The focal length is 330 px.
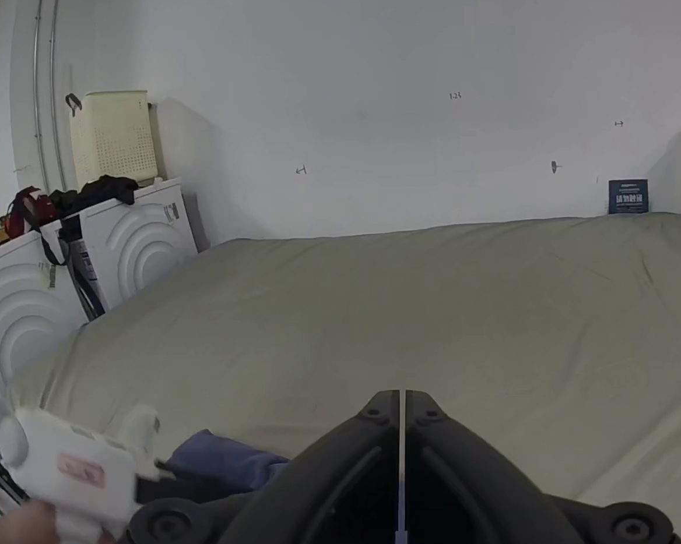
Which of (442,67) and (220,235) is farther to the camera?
(220,235)

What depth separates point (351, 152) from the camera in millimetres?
1208

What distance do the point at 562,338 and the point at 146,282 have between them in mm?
1400

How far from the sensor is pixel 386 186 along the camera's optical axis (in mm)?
1212

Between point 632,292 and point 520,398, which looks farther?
point 632,292

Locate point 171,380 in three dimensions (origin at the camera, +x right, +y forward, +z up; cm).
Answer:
(-32.6, 56.6, -20.4)

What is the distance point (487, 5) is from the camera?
2.663 ft

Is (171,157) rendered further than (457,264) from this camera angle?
Yes

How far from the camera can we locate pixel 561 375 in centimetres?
37.1

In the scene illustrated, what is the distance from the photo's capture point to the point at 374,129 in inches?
45.00

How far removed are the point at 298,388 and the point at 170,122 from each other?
156.2 centimetres

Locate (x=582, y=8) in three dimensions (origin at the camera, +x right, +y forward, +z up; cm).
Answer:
(79.2, 67.8, 92.8)

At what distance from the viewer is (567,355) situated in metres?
0.40

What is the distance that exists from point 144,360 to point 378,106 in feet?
3.52

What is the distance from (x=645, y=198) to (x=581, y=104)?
450mm

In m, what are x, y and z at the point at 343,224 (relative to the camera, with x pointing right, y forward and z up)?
(0.011, 1.336, 0.191)

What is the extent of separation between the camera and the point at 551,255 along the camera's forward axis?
70.8 centimetres

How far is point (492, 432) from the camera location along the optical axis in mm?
334

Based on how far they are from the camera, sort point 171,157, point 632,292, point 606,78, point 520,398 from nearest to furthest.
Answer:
1. point 520,398
2. point 632,292
3. point 606,78
4. point 171,157

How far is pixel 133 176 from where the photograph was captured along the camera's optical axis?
1.36 metres

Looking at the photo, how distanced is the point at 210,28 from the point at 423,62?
3.297ft

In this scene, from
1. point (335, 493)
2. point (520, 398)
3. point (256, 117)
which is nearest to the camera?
point (335, 493)

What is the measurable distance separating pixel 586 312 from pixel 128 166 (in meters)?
1.77
